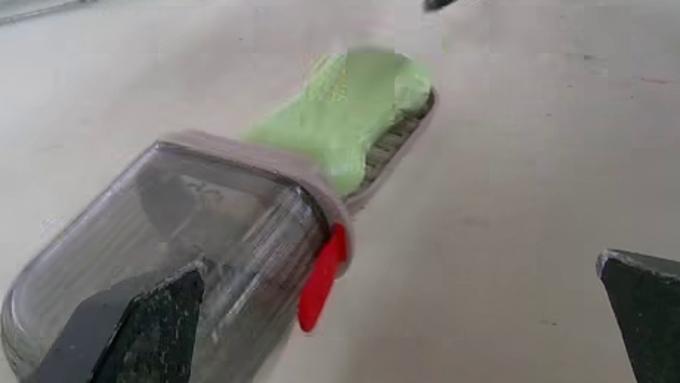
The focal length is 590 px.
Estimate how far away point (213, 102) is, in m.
0.274
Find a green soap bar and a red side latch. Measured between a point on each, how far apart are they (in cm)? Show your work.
Green soap bar: at (358, 92), depth ≈ 23.1 cm
Red side latch: at (315, 292), depth ≈ 16.7 cm
Gap in the image plane ≈ 7.2 cm
Depth gap = 23.1 - 16.7 = 6.4 cm
Total distance = √(gap in the image plane² + depth gap²) = √(7.2² + 6.4²) = 9.6 cm
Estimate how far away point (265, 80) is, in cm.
28.5
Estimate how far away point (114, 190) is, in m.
0.174
